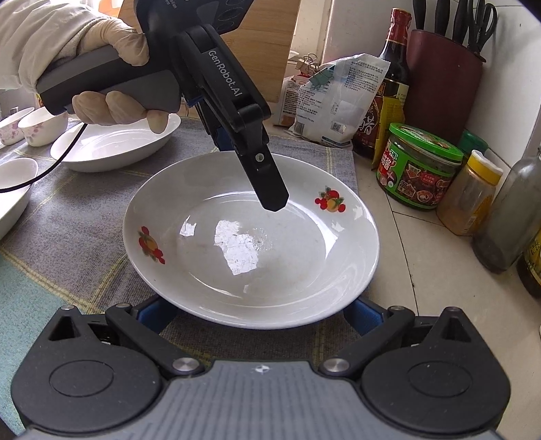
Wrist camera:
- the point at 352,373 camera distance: 5 cm
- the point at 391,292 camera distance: 18 cm
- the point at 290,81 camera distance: 38 cm
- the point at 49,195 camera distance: 21 cm
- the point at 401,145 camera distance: 26 cm
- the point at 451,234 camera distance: 25 cm
